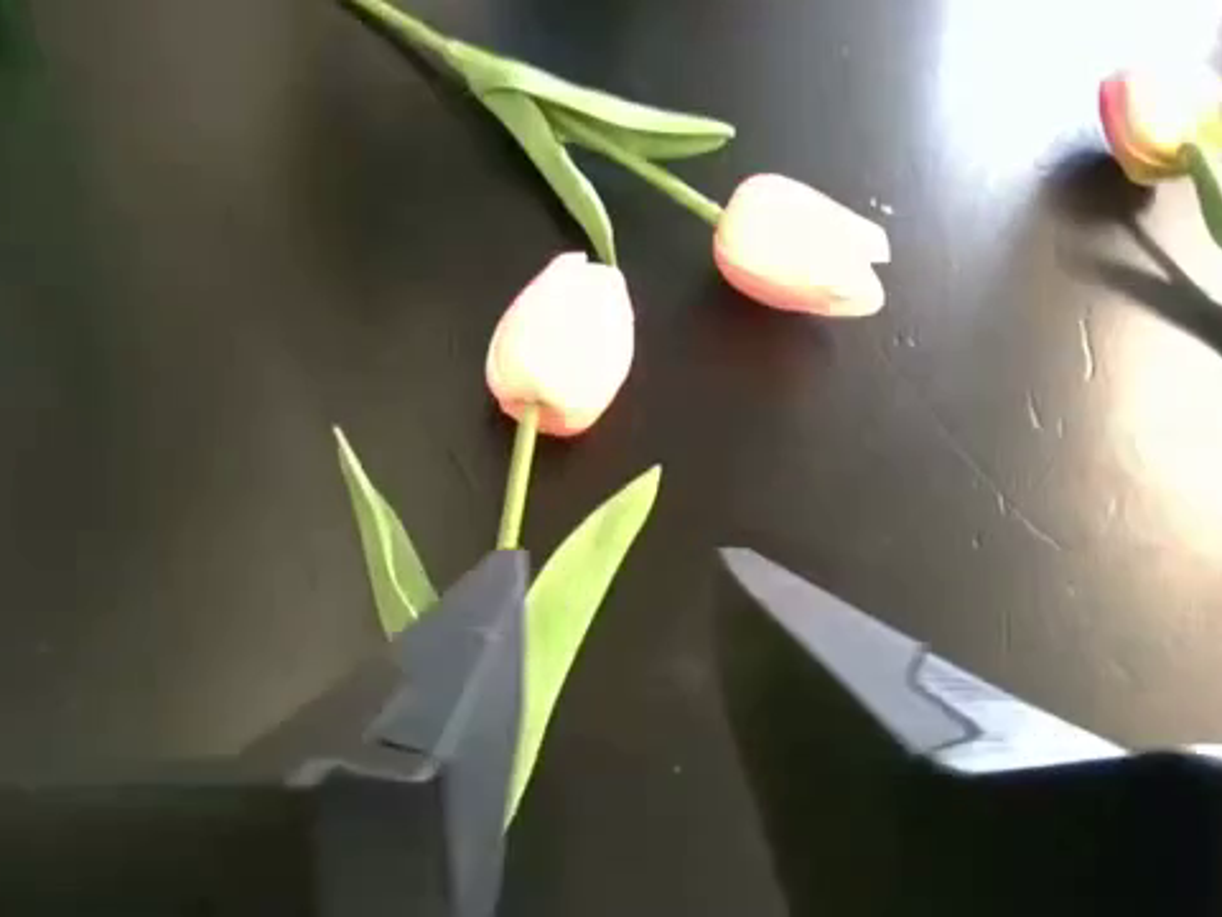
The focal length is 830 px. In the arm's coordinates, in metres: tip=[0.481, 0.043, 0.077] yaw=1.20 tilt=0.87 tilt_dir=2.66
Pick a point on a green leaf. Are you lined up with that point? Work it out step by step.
Green leaf: pixel (403, 589)
Going straight down, the gripper lands at: (561, 714)
Error right in the image: about -0.036 m
Error up in the image: about 0.026 m
Image right, in the arm's axes = (cos(yaw), sin(yaw)) = (cos(1.20), sin(1.20)) = (0.362, 0.932)
Image up, in the arm's axes = (-sin(yaw), cos(yaw)) = (-0.932, 0.362)
Move = error right * image right + error up * image up = -0.036 * (0.362, 0.932) + 0.026 * (-0.932, 0.362) = (-0.037, -0.024) m
New position = tip + move = (0.481, 0.043) + (-0.037, -0.024) = (0.444, 0.019) m
Length of the move = sqrt((-0.037)^2 + (-0.024)^2) = 0.044 m
Lined up (within 0.02 m)? 0.044 >= 0.02, so no
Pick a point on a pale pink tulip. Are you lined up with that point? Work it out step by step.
Pale pink tulip: pixel (1167, 110)
Going straight down, the gripper lands at: (561, 714)
Error right in the image: about 0.201 m
Error up in the image: about 0.195 m
Image right, in the arm's axes = (cos(yaw), sin(yaw)) = (cos(1.20), sin(1.20)) = (0.362, 0.932)
Image up, in the arm's axes = (-sin(yaw), cos(yaw)) = (-0.932, 0.362)
Move = error right * image right + error up * image up = 0.201 * (0.362, 0.932) + 0.195 * (-0.932, 0.362) = (-0.109, 0.258) m
New position = tip + move = (0.481, 0.043) + (-0.109, 0.258) = (0.372, 0.301) m
Length of the move = sqrt((-0.109)^2 + 0.258^2) = 0.280 m
Lined up (within 0.02 m)? 0.280 >= 0.02, so no
